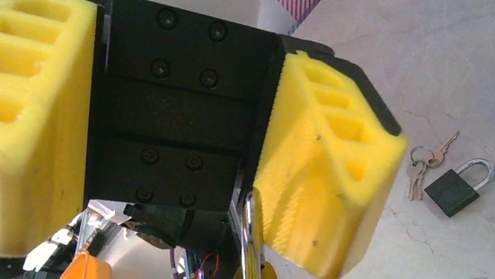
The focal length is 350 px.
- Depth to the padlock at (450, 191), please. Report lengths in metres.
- 0.284m
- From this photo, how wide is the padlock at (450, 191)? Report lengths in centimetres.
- 2.9cm
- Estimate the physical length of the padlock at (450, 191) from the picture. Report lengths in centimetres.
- 5.1cm
